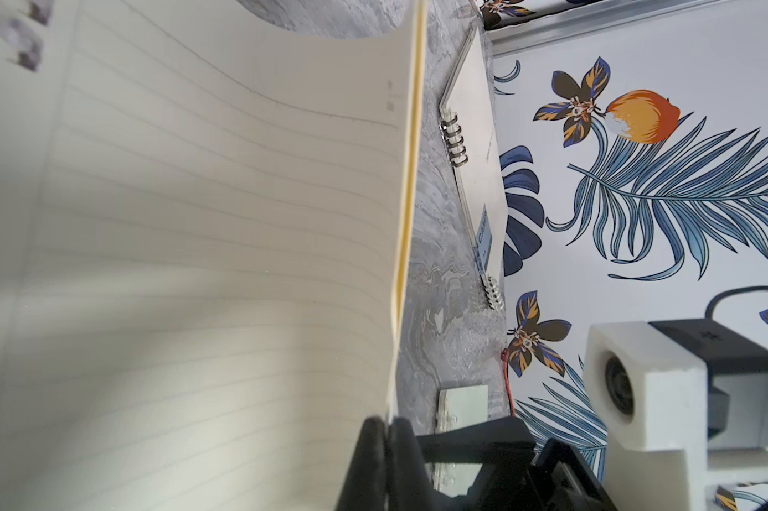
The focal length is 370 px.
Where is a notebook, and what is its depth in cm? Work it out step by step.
Location: (469, 170)
Edges: (459, 56), (492, 308)
Size in pixels = √((492 - 459)² + (308 - 56)²) = 254 px
Real size ≈ 27.0 cm
Distance = focal length · real size / size in pixels = 370 · 27.0 / 254 = 39.3 cm
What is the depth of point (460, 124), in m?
0.352
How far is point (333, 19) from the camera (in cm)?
18.3
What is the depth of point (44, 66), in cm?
7.9
